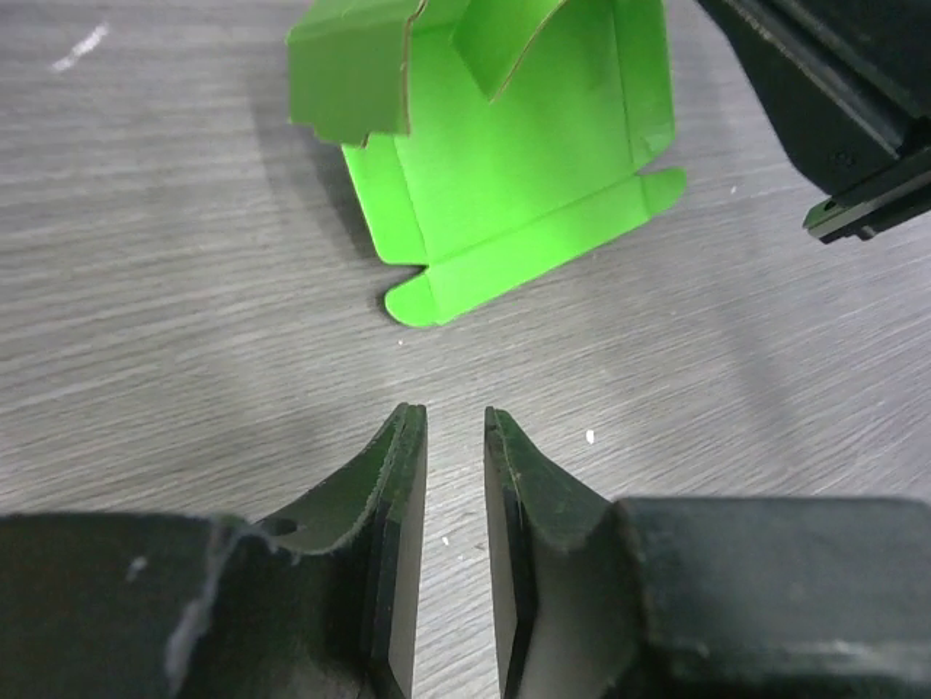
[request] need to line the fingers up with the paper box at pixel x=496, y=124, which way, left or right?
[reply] right
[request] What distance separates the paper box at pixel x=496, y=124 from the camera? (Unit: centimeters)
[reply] roughly 22.1 cm
